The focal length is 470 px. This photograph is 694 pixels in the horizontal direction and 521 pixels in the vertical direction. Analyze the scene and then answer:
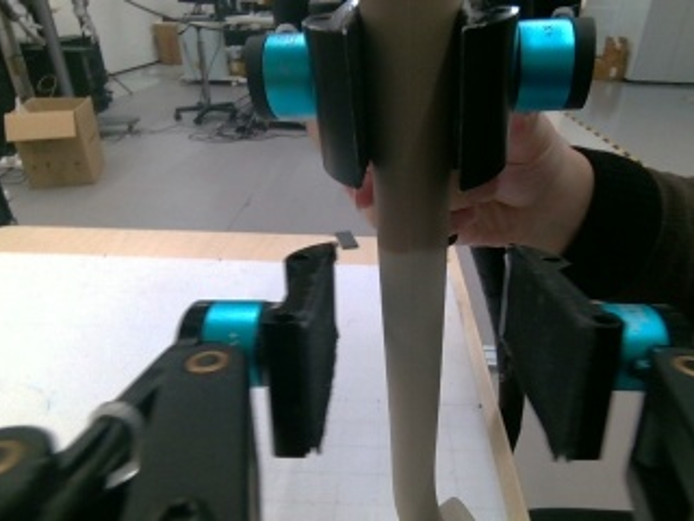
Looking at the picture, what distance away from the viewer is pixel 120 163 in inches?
108.90

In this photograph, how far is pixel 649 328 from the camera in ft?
0.255

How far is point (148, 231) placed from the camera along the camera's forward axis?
1.936 ft

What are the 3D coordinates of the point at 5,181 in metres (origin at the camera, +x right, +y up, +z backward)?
(-1.750, 0.407, -2.512)

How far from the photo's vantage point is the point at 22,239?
571mm

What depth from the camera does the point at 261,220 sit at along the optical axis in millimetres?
2112

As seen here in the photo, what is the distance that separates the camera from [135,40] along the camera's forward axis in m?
4.867

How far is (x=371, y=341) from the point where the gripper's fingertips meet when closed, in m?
0.292

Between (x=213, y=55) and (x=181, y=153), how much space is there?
2054 millimetres

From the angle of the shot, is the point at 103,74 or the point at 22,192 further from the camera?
the point at 103,74

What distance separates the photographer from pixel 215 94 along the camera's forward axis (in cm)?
429.2

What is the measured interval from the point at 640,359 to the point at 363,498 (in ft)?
0.777

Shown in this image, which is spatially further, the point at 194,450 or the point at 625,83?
the point at 625,83

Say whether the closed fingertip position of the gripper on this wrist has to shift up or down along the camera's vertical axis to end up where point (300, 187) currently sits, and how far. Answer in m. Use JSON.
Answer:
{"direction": "up", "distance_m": 0.385}

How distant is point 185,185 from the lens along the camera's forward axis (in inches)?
97.68

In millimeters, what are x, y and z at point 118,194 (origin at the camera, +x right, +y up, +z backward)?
(-1120, 325, -2378)

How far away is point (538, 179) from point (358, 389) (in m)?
0.206

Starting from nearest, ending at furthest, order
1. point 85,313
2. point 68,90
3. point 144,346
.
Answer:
point 144,346 < point 85,313 < point 68,90

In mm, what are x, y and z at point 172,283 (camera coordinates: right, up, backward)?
(-173, -23, -480)

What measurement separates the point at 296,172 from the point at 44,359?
236.1 centimetres

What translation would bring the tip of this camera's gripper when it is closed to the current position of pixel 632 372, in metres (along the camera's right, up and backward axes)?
(0.031, -0.011, 0.037)

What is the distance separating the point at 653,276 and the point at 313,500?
9.10 inches

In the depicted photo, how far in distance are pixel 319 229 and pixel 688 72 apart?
177.55 inches

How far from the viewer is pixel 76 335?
1.337 feet

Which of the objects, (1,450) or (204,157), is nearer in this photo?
(1,450)

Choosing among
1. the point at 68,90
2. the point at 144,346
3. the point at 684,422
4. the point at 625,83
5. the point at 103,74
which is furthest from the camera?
the point at 625,83

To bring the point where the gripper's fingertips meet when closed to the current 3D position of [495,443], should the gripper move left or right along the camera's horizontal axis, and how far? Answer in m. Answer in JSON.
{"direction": "right", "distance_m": 0.082}
